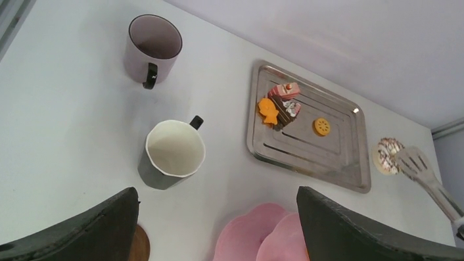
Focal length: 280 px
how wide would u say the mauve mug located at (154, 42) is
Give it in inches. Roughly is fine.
approx. 3 in
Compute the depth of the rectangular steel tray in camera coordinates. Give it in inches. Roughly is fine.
approx. 26 in
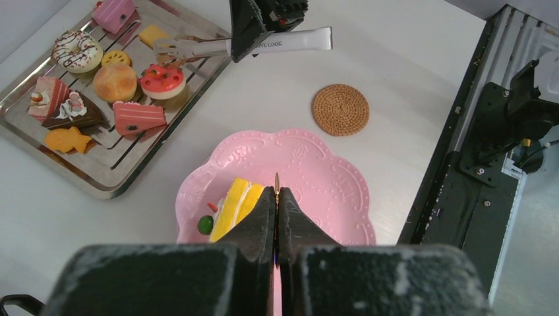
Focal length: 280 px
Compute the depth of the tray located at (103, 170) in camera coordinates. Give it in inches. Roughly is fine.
approx. 17 in
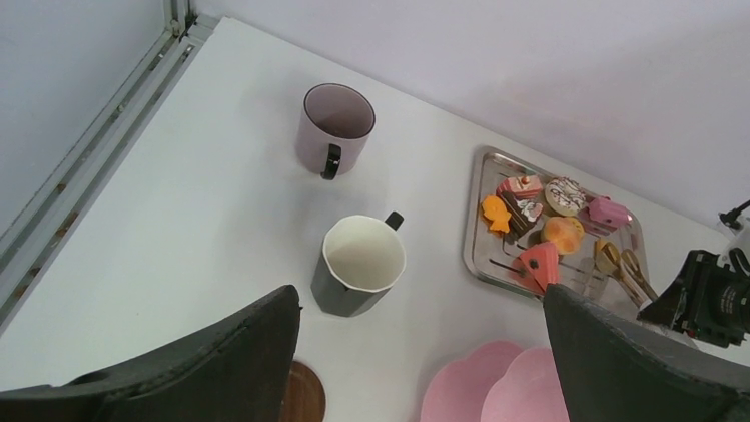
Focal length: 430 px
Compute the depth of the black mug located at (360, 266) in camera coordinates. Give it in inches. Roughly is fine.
approx. 19 in
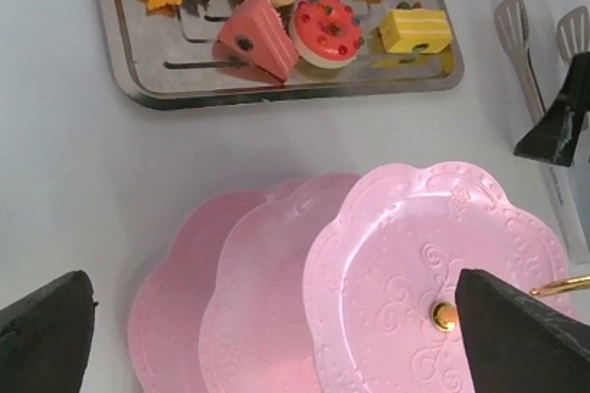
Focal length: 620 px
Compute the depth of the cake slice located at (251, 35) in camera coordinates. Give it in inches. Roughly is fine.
approx. 21 in
